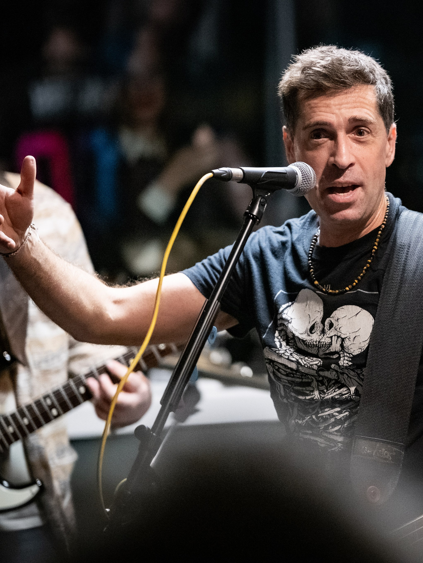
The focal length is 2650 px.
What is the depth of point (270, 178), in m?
3.789
